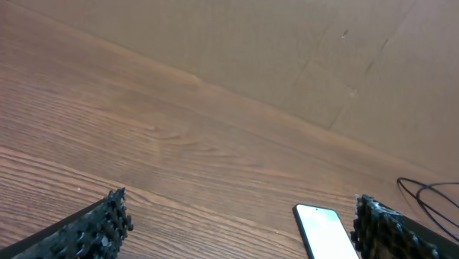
[request] In the image from the wrist camera, what shift lines the gripper up on the phone near (328, 244)? Answer in m. Roughly is fine. Just the number. Positive means right and up.
[reply] 0.11, -0.21
[request] what depth is the phone near (328, 244) at
Answer in m. Roughly is fine. Just the number.
[reply] 0.32
